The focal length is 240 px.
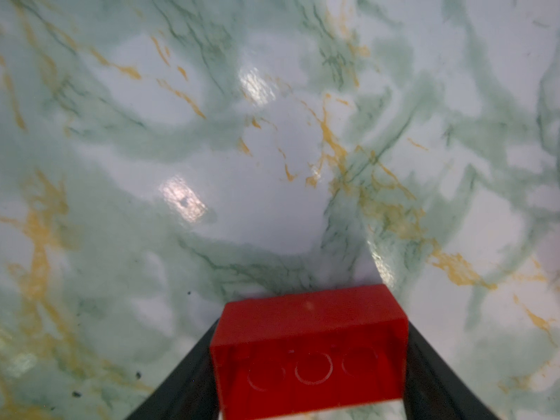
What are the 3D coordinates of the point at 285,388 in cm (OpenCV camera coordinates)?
(0.3, 5.6, 8.3)

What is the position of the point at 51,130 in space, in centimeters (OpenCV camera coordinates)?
(-7.4, -2.5, 8.7)

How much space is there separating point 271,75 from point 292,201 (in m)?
0.042

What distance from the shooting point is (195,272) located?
0.101 metres

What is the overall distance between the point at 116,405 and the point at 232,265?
0.266 feet

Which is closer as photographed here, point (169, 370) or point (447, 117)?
point (447, 117)

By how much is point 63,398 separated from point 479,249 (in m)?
0.188

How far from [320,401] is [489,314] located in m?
0.089

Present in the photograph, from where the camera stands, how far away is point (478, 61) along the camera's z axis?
2.89 inches

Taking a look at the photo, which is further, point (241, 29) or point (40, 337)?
point (40, 337)

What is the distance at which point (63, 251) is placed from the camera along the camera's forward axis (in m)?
0.099

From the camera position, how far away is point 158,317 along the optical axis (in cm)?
10.7

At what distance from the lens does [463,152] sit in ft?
0.271

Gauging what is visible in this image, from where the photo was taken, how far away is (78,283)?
103 millimetres

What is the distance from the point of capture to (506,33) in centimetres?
7.0

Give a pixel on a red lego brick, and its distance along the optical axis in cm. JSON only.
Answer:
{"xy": [309, 349], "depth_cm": 8.0}

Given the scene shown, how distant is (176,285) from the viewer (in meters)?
0.102
